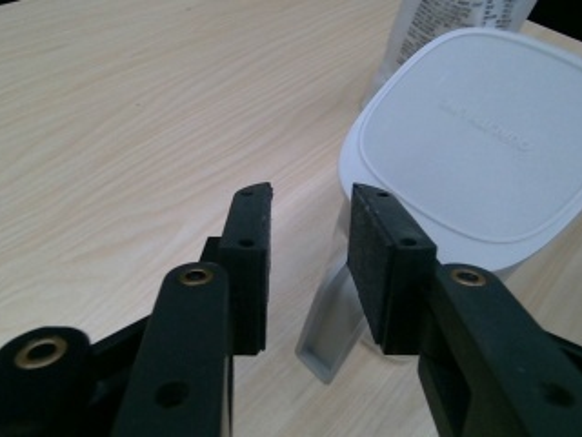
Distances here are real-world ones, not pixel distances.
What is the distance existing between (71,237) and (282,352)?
0.484 feet

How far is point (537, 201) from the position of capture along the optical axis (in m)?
0.13

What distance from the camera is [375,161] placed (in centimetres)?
15.0

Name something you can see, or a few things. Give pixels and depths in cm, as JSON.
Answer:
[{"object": "lid", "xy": [490, 137], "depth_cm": 14.4}]

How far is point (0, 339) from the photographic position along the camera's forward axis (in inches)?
7.90

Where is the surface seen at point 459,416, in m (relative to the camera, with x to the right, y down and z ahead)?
(0.029, 0.034, 0.067)

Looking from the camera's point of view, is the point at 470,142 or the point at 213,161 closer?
the point at 470,142

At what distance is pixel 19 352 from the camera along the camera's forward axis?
0.196ft

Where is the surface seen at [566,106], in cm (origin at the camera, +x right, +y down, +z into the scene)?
(9.7, -3.9, 13.9)

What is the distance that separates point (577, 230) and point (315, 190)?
189mm

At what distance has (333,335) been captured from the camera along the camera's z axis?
0.523 ft

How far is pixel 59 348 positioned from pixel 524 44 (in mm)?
174

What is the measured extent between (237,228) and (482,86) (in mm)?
117

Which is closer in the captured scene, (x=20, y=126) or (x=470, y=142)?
(x=470, y=142)

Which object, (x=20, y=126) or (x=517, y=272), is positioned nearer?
(x=517, y=272)

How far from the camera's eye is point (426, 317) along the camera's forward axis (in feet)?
0.27

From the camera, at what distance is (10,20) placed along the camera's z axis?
388mm

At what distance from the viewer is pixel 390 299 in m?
0.08
